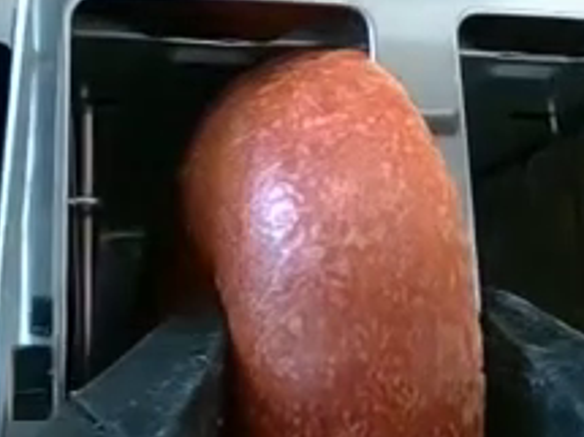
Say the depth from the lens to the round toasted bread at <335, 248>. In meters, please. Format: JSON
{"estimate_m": 0.088}
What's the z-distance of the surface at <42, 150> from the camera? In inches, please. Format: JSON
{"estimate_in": 3.8}
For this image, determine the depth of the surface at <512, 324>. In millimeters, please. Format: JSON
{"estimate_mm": 99}
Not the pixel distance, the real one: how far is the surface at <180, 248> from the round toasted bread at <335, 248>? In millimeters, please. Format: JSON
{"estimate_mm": 25}
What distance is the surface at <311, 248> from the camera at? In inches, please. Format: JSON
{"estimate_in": 3.5}
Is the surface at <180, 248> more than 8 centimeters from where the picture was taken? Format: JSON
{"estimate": true}
